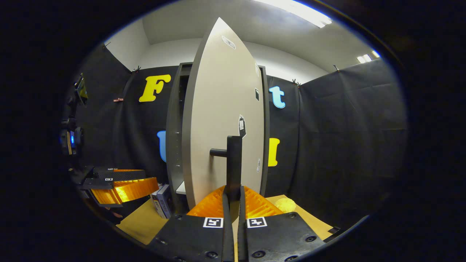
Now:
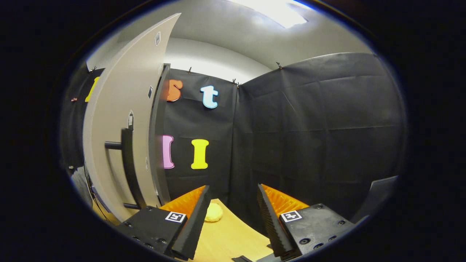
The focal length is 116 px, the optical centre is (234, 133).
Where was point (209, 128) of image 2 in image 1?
[280, 128]
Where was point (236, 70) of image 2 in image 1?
[289, 68]
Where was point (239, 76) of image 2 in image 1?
[295, 75]
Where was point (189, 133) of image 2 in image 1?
hidden
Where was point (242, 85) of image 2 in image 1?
[303, 85]
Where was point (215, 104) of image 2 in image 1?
[283, 104]
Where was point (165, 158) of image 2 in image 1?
hidden
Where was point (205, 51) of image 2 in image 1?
[256, 50]
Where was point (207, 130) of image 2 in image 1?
[278, 129]
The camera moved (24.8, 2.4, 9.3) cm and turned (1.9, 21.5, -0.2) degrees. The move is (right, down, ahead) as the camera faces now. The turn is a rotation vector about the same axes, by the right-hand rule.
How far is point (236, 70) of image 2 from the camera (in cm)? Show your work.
In image 1: (289, 68)
Lens distortion: too large to triangulate
Depth by eye: about 149.1 cm
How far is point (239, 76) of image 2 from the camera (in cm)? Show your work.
In image 1: (295, 75)
Lens distortion: too large to triangulate
Depth by eye: about 149.3 cm
